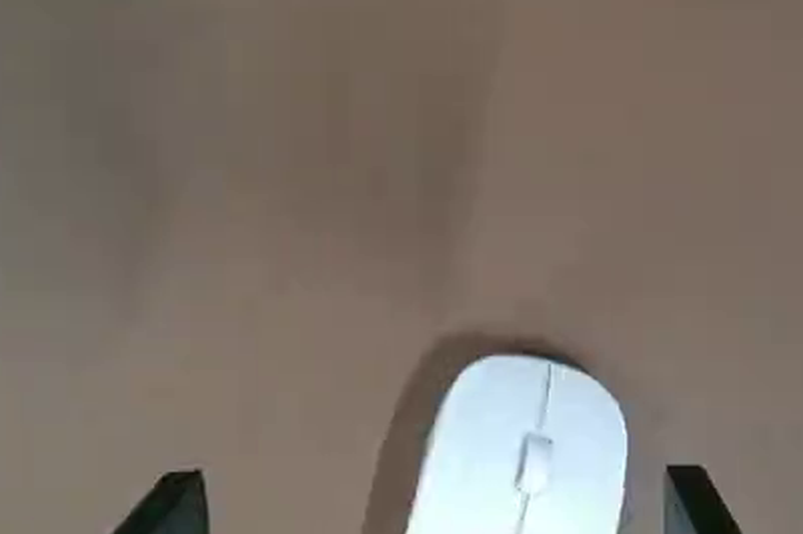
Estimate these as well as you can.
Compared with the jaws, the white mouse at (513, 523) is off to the right.
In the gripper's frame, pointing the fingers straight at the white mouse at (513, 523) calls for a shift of 0.02 metres to the right and 0.04 metres down.
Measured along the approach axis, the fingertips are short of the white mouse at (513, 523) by 0.05 metres.
